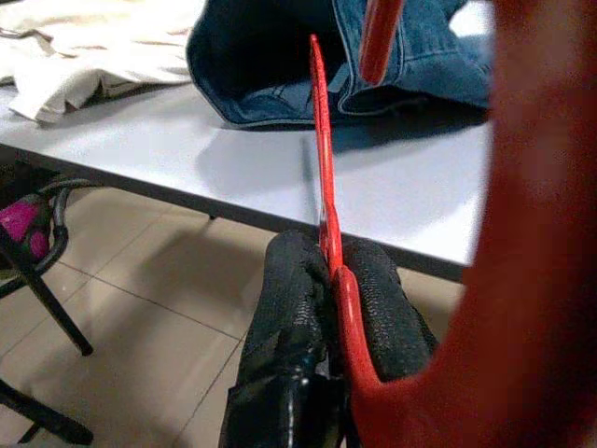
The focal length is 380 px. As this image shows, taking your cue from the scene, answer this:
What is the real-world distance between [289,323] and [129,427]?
92.8 centimetres

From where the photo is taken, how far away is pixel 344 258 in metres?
0.081

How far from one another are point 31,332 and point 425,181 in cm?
115.9

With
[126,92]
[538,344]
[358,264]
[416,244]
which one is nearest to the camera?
[538,344]

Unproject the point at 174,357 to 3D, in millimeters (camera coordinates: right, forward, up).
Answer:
(-307, 898, -325)

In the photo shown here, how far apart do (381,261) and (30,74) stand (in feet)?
1.609

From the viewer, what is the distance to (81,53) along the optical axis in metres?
0.432

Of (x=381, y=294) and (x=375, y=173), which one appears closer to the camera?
(x=381, y=294)

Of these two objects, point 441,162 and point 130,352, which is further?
point 130,352

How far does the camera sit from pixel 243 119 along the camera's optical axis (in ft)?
1.023

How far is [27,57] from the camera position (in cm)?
49.8

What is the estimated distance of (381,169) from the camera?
0.266 metres

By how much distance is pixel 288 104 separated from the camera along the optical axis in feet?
1.037

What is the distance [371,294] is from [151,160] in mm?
280

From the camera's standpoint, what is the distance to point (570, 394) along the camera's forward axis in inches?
2.03

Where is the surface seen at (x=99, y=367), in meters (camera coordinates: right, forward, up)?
(-0.491, 0.897, -0.350)

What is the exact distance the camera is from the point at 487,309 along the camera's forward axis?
0.053 meters
